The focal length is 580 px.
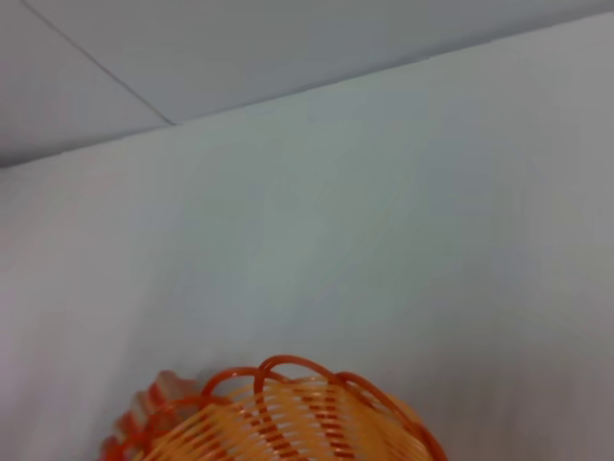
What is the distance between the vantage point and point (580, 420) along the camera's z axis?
23.5 cm

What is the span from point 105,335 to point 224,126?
19.4 cm

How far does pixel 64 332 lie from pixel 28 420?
0.234ft

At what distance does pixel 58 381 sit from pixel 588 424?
38.6 centimetres

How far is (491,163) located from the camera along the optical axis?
0.318 metres

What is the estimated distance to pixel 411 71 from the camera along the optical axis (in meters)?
0.391

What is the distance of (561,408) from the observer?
241mm

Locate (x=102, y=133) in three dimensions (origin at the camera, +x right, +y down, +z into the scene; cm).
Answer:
(-21.9, -10.2, 60.7)

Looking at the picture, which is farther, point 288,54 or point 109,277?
point 109,277

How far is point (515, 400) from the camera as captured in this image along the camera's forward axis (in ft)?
0.830

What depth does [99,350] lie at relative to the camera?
44.7 cm

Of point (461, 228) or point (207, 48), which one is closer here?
point (461, 228)

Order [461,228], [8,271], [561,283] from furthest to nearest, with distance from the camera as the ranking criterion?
[8,271] → [461,228] → [561,283]

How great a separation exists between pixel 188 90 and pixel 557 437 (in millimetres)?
384

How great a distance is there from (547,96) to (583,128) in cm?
3.2

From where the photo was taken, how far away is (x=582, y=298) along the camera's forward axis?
257 millimetres

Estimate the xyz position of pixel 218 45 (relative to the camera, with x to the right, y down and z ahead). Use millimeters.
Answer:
(-69, -136, 426)

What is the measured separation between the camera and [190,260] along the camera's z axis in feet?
1.422

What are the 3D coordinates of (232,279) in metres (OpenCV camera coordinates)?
(-0.055, 0.033, 0.396)

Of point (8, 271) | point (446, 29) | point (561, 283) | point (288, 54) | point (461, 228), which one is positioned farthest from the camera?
point (8, 271)

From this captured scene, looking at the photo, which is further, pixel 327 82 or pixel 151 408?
pixel 327 82

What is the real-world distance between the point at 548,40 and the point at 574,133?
6.9 centimetres

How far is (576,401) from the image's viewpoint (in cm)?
23.9
